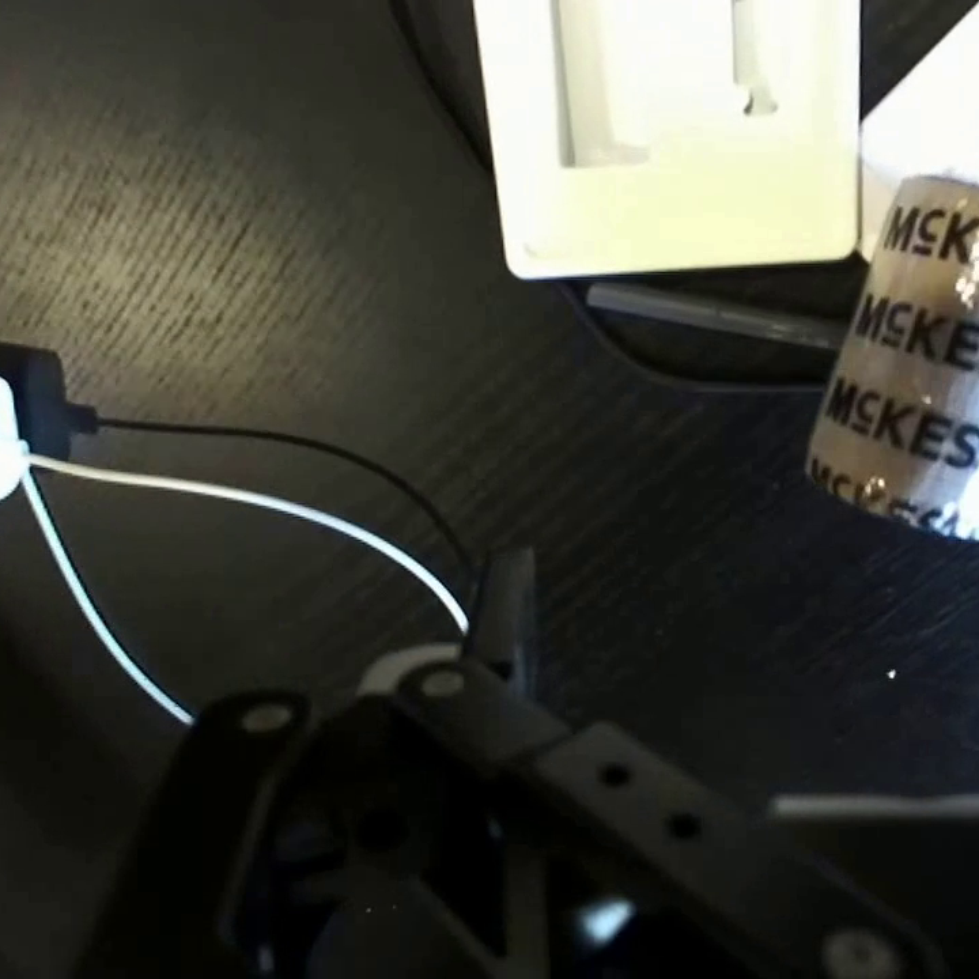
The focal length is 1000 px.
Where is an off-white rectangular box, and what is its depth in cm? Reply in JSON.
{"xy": [685, 226], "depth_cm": 25.5}
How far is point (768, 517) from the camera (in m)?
0.311
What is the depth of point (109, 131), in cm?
28.9
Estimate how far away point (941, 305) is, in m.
0.211
